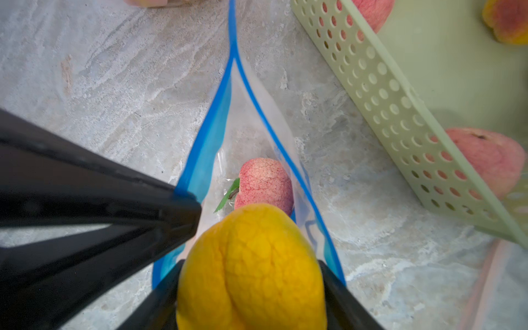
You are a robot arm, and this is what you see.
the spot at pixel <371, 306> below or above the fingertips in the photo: below
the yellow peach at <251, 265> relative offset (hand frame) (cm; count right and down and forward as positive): 0, -3, -2
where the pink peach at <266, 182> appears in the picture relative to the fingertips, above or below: above
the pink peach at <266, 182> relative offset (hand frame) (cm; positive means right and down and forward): 1, 0, 8
